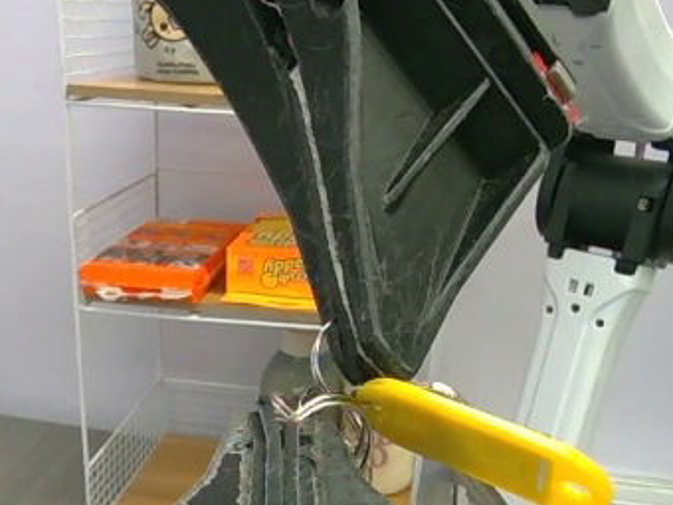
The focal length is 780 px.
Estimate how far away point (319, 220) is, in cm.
15.5
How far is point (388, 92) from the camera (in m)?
0.172
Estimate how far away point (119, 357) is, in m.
0.898
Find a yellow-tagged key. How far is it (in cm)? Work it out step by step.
Pixel: (537, 468)
Endpoints: (356, 391), (613, 500)
Span in pixels = √((613 − 356)² + (500 − 391)²) = 279 px
Actual span ≈ 4.9 cm
Distance from the camera = focal length × actual span / span in pixels = 780 × 4.9 / 279 = 13.7 cm
